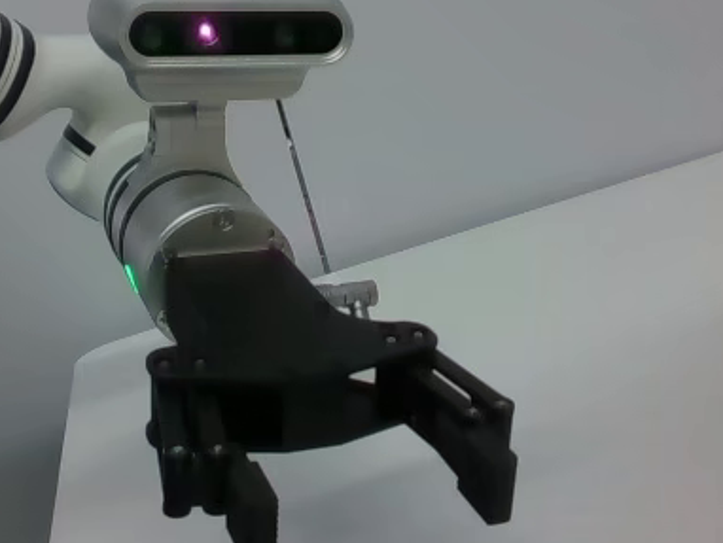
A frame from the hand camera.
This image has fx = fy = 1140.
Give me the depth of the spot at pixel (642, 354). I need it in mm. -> 596
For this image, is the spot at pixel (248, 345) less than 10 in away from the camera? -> No
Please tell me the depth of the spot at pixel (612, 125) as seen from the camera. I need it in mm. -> 898
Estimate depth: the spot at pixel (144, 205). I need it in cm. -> 46
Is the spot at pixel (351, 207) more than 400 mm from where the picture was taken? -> Yes
